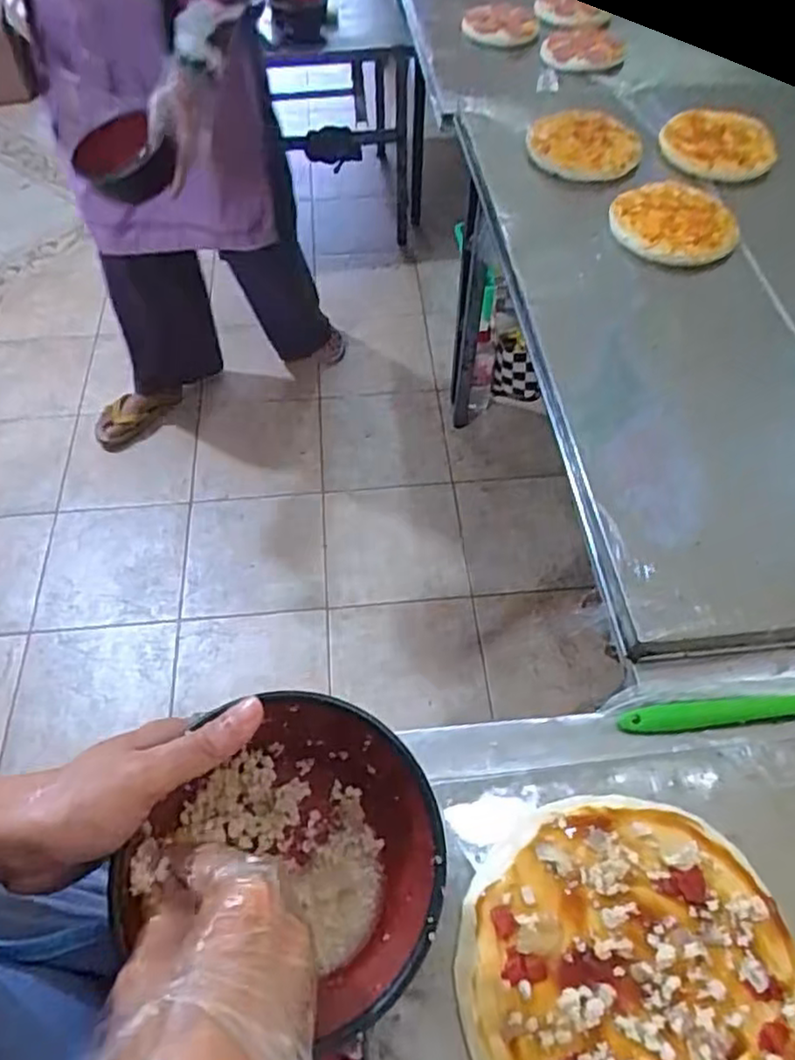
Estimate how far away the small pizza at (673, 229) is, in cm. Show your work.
Edge pixels: (609, 207), (739, 241)
Actual size ≈ 16.0 cm
Size in the image = √((739 − 609)² + (241 − 207)²) = 134 px
Focal length ≈ 700 px
Distance = focal length × actual size / size in the image = 700 × 16.0 / 134 = 83.6 cm
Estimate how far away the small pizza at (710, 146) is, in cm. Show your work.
Edge pixels: (658, 142), (778, 152)
Actual size ≈ 15.7 cm
Size in the image = √((778 − 658)² + (152 − 142)²) = 120 px
Distance = focal length × actual size / size in the image = 700 × 15.7 / 120 = 91.6 cm
